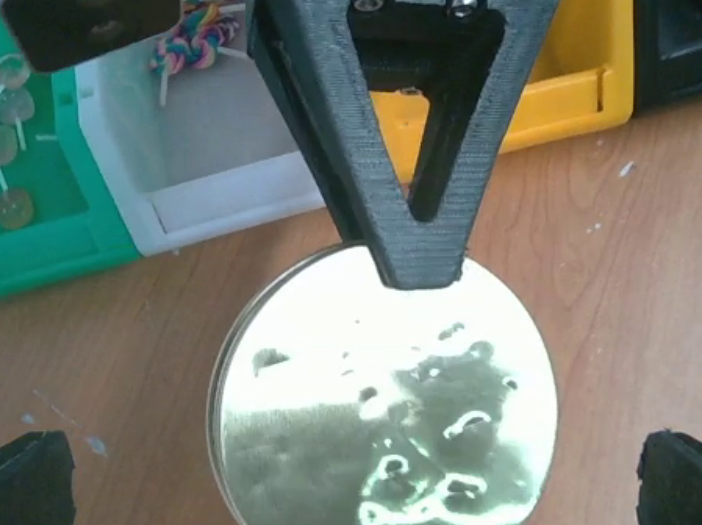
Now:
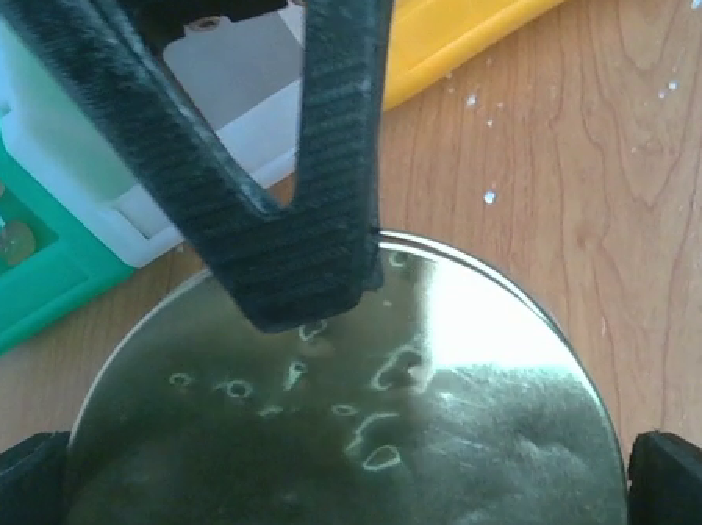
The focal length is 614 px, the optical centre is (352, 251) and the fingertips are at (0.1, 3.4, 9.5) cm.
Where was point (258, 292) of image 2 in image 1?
[407, 263]
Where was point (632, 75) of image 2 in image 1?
[571, 211]
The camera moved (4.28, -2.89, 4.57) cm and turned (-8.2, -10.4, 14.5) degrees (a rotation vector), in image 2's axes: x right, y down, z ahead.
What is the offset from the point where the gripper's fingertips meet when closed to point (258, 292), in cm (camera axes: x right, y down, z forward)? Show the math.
Same point in image 1: (407, 263)
Lens distortion: small
Corrected for the turn = (407, 263) rotated by (8.2, 10.4, -14.5) degrees = (512, 145)
Shift in x = 512 - 258 = 254 px
Pixels from centre = 512 - 352 = 160 px
Depth = (focal length * move right - pixels from centre * move ahead) / shift = (614 * 4.28 - 160 * 4.57) / 254 = (2627.92 - 731.2) / 254 = 1896.72 / 254 = 7.5 cm
Right of the camera = (x - centre x) * depth / focal length = (258 - 352) * 7.5 / 614 = -1.1 cm
Down from the camera = (y - centre y) * depth / focal length = (292 - 251) * 7.5 / 614 = 0.5 cm
From the fingertips = (right, down, depth) - fingertips = (-1.1, 0.5, 7.5) - (0.1, 3.4, 9.5) = (-1.2, -2.9, -2.0) cm
If I closed now, would that point be between the fingertips? no
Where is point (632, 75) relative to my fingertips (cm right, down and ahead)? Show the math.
Same point in image 1: (571, 211)
Lens distortion: small
Corrected for the turn = (571, 211) rotated by (8.2, 10.4, -14.5) degrees = (683, 39)
Shift in x = 683 - 632 = 51 px
Pixels from centre = 683 - 352 = 331 px
Depth = (focal length * move right - pixels from centre * move ahead) / shift = (614 * 4.28 - 331 * 4.57) / 51 = (2627.92 - 1512.67) / 51 = 1115.25 / 51 = 21.9 cm
Right of the camera ≈ 10.2 cm
Down from the camera ≈ -6.4 cm
From the fingertips = (right, down, depth) - fingertips = (10.2, -6.4, 21.9) - (0.1, 3.4, 9.5) = (10.1, -9.8, 12.4) cm
If I closed now, would that point be between the fingertips? no
